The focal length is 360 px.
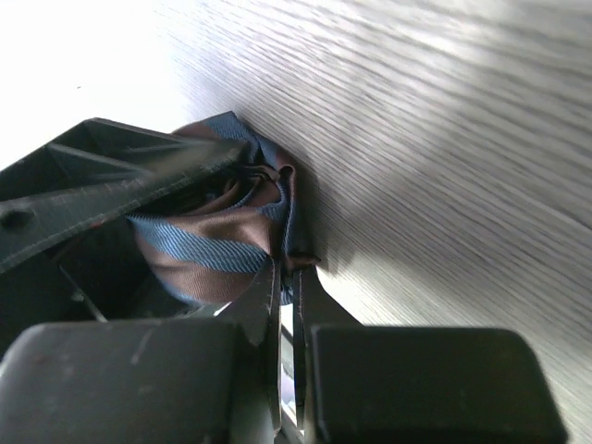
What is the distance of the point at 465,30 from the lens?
0.200 feet

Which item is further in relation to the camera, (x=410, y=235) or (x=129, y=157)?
(x=129, y=157)

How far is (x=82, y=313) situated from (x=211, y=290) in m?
0.065

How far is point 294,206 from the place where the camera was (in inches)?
5.24

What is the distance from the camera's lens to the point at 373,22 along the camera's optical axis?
7.5 centimetres

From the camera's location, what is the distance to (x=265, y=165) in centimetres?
14.3

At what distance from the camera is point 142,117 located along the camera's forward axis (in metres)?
0.321

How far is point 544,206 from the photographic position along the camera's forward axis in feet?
0.218

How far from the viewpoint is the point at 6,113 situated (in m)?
0.646

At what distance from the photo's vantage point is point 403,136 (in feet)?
0.281

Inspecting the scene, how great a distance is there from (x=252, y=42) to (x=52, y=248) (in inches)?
4.61

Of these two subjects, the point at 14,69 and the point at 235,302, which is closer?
the point at 235,302

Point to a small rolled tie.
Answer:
[217, 240]

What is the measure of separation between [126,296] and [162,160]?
7.8 centimetres

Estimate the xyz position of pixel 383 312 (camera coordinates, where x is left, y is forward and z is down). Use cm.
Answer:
(-3.4, 14.4, 3.6)

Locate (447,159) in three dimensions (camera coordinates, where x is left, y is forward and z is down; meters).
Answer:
(-0.033, 0.079, -0.014)

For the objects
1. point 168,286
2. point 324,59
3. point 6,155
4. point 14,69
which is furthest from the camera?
point 6,155

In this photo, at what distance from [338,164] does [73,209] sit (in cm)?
9.1
